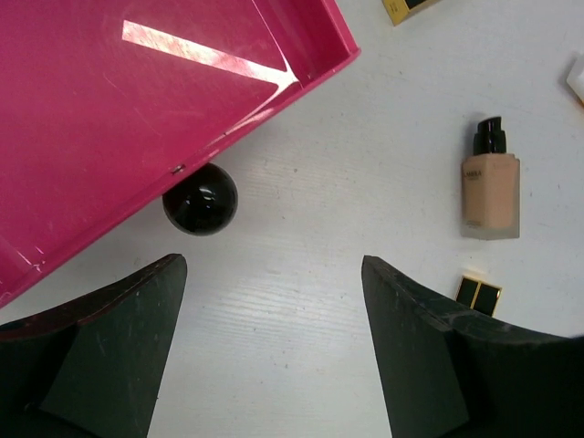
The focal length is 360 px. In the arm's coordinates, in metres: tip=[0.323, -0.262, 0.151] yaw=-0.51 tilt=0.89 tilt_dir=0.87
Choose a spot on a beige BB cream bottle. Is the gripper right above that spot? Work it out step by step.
Beige BB cream bottle: pixel (491, 171)
Spot straight below the gripper: (240, 240)
Gap right in the picture ≈ 0.192 m
Gap up in the picture ≈ 0.056 m
Picture right, in the arm's axes = (cos(yaw), sin(yaw)) = (cos(-0.51), sin(-0.51)) = (0.873, -0.488)
Picture up, in the arm's axes = (-sin(yaw), cos(yaw)) = (0.488, 0.873)
Move = gap right × picture right + gap up × picture up = 0.192 × (0.873, -0.488) + 0.056 × (0.488, 0.873) = (0.195, -0.045) m
New position = tip + move = (0.323, -0.262) + (0.195, -0.045) = (0.518, -0.307) m
Distance to move = √(0.195² + (-0.045)²) = 0.200 m
Lined up (within 0.02 m)? 0.200 ≥ 0.02, so no
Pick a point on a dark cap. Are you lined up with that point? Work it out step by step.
Dark cap: pixel (489, 139)
Spot straight below the gripper: (240, 240)
Gap right in the picture ≈ 0.196 m
Gap up in the picture ≈ 0.082 m
Picture right, in the arm's axes = (cos(yaw), sin(yaw)) = (cos(-0.51), sin(-0.51)) = (0.873, -0.488)
Picture up, in the arm's axes = (-sin(yaw), cos(yaw)) = (0.488, 0.873)
Move = gap right × picture right + gap up × picture up = 0.196 × (0.873, -0.488) + 0.082 × (0.488, 0.873) = (0.211, -0.024) m
New position = tip + move = (0.323, -0.262) + (0.211, -0.024) = (0.534, -0.286) m
Distance to move = √(0.211² + (-0.024)²) = 0.212 m
Lined up (within 0.02 m)? 0.212 ≥ 0.02, so no
